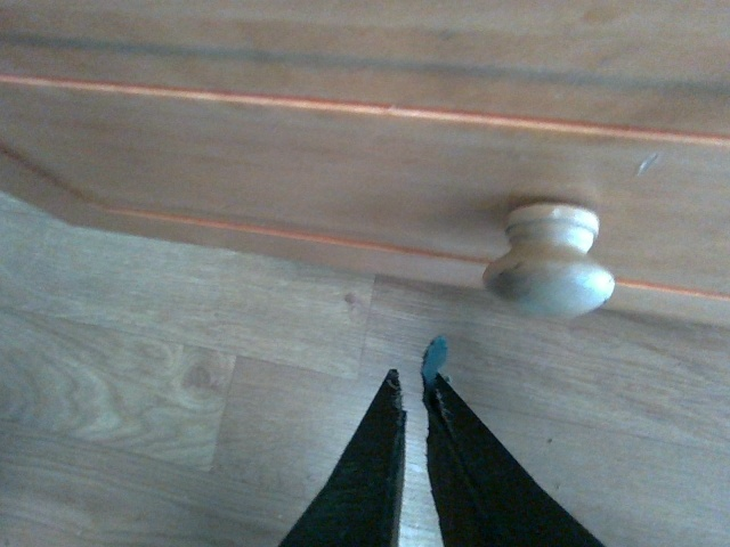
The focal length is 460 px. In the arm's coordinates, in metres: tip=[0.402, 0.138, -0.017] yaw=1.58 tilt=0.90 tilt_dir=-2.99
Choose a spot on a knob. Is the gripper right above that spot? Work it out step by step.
Knob: at (549, 276)
Where the gripper would land: (432, 433)
Error right in the picture ≈ 0.028 m
Error up in the picture ≈ 0.015 m
Picture right, in the arm's axes = (cos(yaw), sin(yaw)) = (cos(1.58), sin(1.58)) = (-0.009, 1.000)
Picture up, in the arm's axes = (-sin(yaw), cos(yaw)) = (-1.000, -0.009)
Move = error right × picture right + error up × picture up = 0.028 × (-0.009, 1.000) + 0.015 × (-1.000, -0.009) = (-0.015, 0.028) m
New position = tip + move = (0.402, 0.138) + (-0.015, 0.028) = (0.387, 0.166) m
Length of the move = √((-0.015)² + 0.028²) = 0.032 m
Lined up (within 0.02 m)? 0.032 ≥ 0.02, so no
